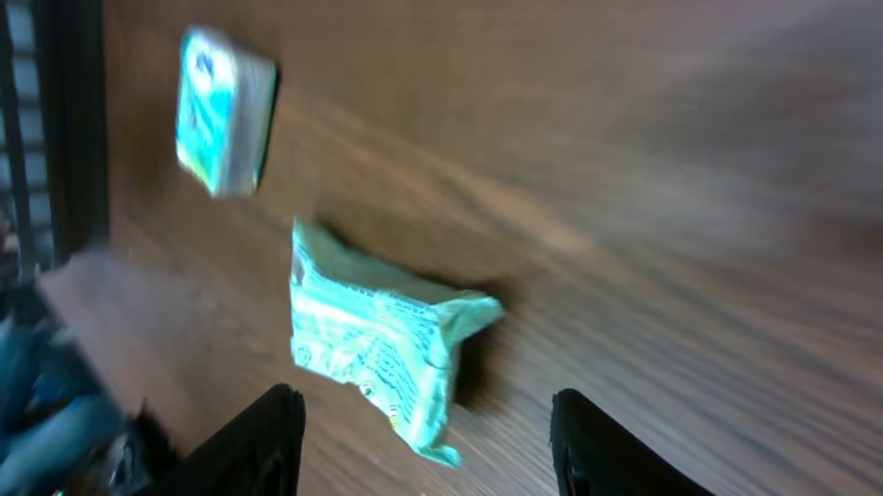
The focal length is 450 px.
Relative to my fingers, the teal wipes pack at <381, 323> is on my left.
Measured along the approach axis, the fingertips are short of the teal wipes pack at <381, 323> by 3.0 in.
